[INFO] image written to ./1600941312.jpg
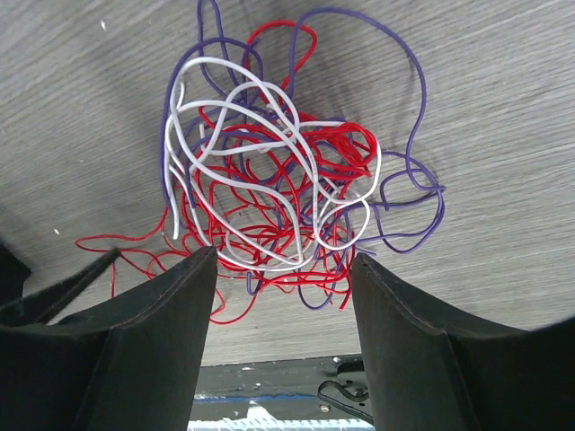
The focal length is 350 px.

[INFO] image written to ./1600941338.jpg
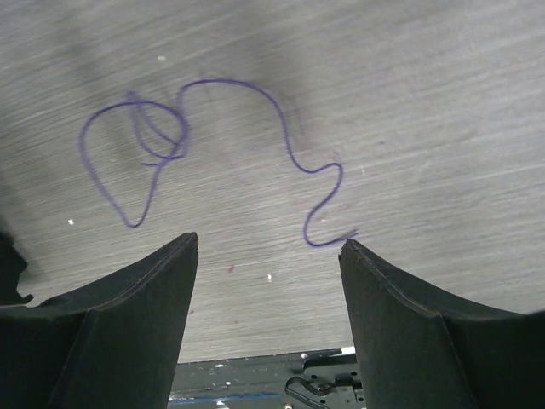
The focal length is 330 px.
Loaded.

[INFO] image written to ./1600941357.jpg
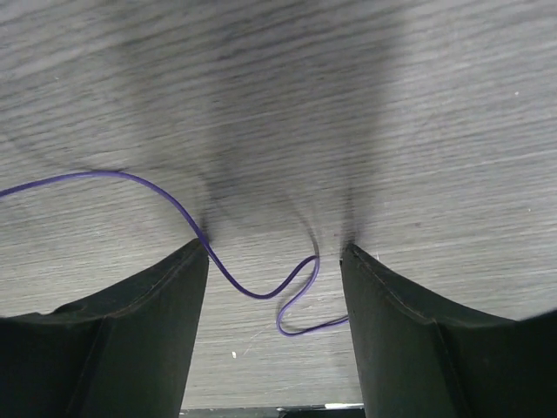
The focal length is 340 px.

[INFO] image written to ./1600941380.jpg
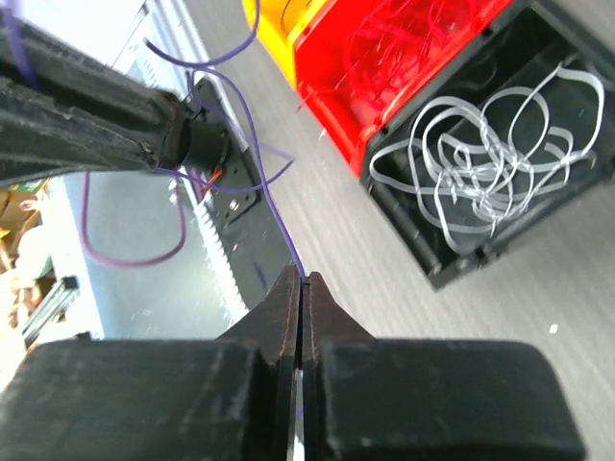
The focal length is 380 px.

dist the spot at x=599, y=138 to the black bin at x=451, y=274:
5.6 inches
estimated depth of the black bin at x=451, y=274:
10.5 inches
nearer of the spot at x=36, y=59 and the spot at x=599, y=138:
The spot at x=36, y=59
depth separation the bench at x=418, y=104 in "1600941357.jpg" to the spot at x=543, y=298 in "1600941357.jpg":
2.4 inches
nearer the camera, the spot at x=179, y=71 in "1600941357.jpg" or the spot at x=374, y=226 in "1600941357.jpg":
The spot at x=179, y=71 in "1600941357.jpg"
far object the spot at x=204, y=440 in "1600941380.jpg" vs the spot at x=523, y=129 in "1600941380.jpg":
The spot at x=523, y=129 in "1600941380.jpg"
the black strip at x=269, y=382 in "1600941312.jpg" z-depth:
14.0 inches
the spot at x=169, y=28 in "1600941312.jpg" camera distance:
6.7 inches
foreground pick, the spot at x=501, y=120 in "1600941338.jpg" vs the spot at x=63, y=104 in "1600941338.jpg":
The spot at x=501, y=120 in "1600941338.jpg"
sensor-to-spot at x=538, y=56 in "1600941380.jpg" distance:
11.1 inches
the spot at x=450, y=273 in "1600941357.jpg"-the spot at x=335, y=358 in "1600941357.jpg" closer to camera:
The spot at x=450, y=273 in "1600941357.jpg"
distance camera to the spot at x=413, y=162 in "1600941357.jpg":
4.6 inches
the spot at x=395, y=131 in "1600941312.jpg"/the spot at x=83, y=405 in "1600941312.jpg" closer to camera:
The spot at x=83, y=405 in "1600941312.jpg"
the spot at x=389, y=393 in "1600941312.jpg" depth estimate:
3.7 inches
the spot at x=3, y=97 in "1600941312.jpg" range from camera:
8.3 inches
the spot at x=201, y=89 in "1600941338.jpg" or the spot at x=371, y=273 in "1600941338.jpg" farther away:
The spot at x=201, y=89 in "1600941338.jpg"
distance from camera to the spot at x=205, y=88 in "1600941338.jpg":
9.1 inches
